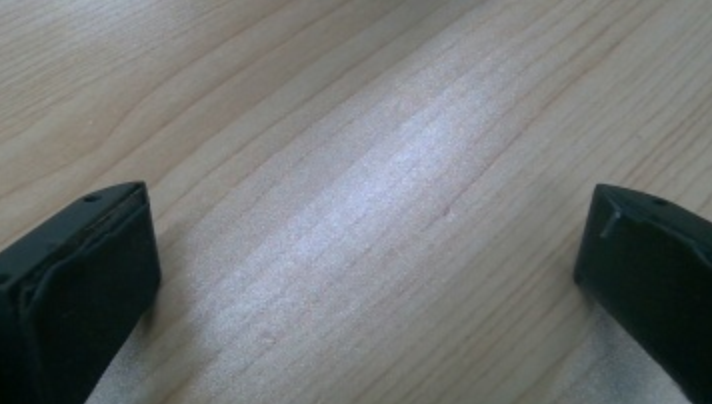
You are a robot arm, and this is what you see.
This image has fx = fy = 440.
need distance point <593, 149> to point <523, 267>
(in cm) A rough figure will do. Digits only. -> 4
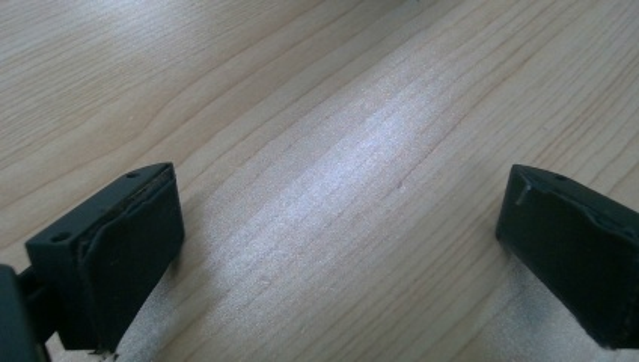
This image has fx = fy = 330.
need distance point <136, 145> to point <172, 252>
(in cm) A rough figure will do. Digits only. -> 4
